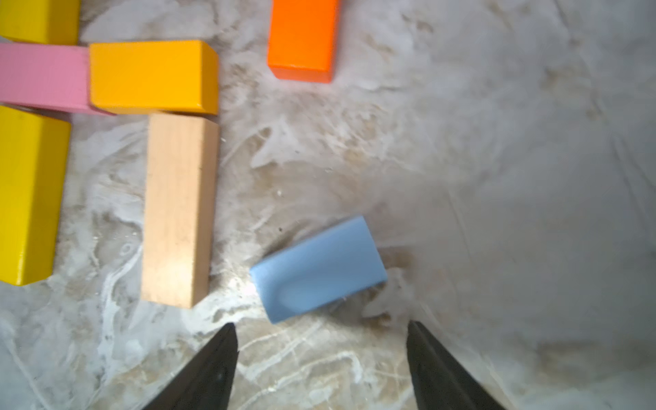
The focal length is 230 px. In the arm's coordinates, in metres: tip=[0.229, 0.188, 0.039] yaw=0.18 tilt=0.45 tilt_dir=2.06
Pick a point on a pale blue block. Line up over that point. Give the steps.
Pale blue block: pixel (318, 264)
Where the gripper would land: (332, 304)
Gap right in the picture ≈ -0.006 m
Gap up in the picture ≈ 0.024 m
Picture right, in the arm's axes = (cos(yaw), sin(yaw)) = (cos(0.18), sin(0.18)) = (0.984, 0.179)
Picture up, in the arm's axes = (-sin(yaw), cos(yaw)) = (-0.179, 0.984)
Move = gap right × picture right + gap up × picture up = -0.006 × (0.984, 0.179) + 0.024 × (-0.179, 0.984) = (-0.010, 0.023) m
Goal = tip + move = (0.229, 0.188) + (-0.010, 0.023) = (0.219, 0.211) m
Length of the move = √((-0.010)² + 0.023²) = 0.025 m
Already lined up (within 0.02 m)? 0.025 ≥ 0.02, so no
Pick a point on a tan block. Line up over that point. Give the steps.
Tan block: pixel (178, 209)
Where the gripper would land: (332, 304)
Gap right in the picture ≈ -0.075 m
Gap up in the picture ≈ 0.046 m
Picture right, in the arm's axes = (cos(yaw), sin(yaw)) = (cos(0.18), sin(0.18)) = (0.984, 0.179)
Picture up, in the arm's axes = (-sin(yaw), cos(yaw)) = (-0.179, 0.984)
Move = gap right × picture right + gap up × picture up = -0.075 × (0.984, 0.179) + 0.046 × (-0.179, 0.984) = (-0.082, 0.032) m
Goal = tip + move = (0.229, 0.188) + (-0.082, 0.032) = (0.147, 0.220) m
Length of the move = √((-0.082)² + 0.032²) = 0.088 m
Already lined up (within 0.02 m)? 0.088 ≥ 0.02, so no
